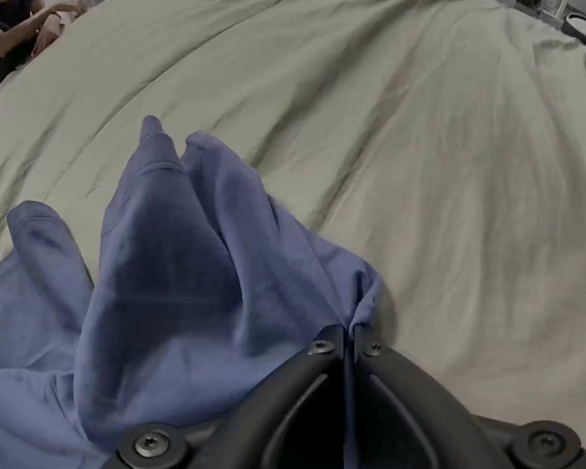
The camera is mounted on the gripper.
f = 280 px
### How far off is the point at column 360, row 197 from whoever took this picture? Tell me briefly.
Depth: 0.147 meters.

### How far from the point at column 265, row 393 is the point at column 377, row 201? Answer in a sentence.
It comes to 0.110 meters.

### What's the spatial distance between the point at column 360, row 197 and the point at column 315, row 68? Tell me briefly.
About 0.134 meters apart.

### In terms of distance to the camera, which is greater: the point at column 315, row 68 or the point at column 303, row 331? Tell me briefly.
The point at column 315, row 68, I'd say.

